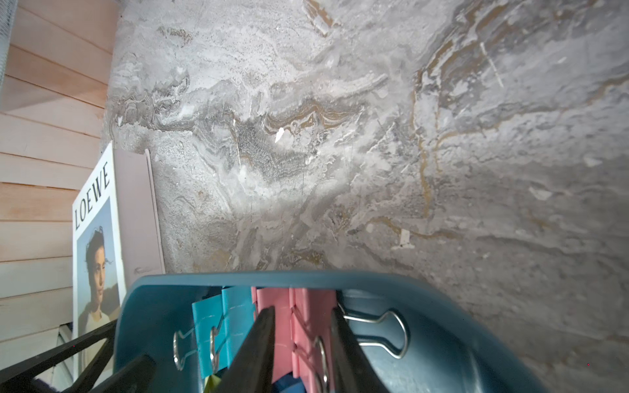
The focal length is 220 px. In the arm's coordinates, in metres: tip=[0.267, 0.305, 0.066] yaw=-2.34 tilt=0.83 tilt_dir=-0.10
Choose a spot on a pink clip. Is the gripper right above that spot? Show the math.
Pink clip: pixel (313, 303)
Spot straight below the gripper: (349, 293)
Gap right in the picture ≈ -0.011 m
Gap up in the picture ≈ -0.003 m
Picture right, in the arm's axes = (cos(yaw), sin(yaw)) = (cos(-2.34), sin(-2.34)) = (-0.696, -0.718)
Picture up, in the arm's axes = (-sin(yaw), cos(yaw)) = (0.718, -0.696)
Move = gap right × picture right + gap up × picture up = -0.011 × (-0.696, -0.718) + (-0.003) × (0.718, -0.696) = (0.006, 0.010) m
Target = tip + move = (0.267, 0.305) + (0.006, 0.010) = (0.273, 0.315) m
Length of the move = √(0.006² + 0.010²) = 0.012 m
Lined up (within 0.02 m)? 0.012 < 0.02, so yes
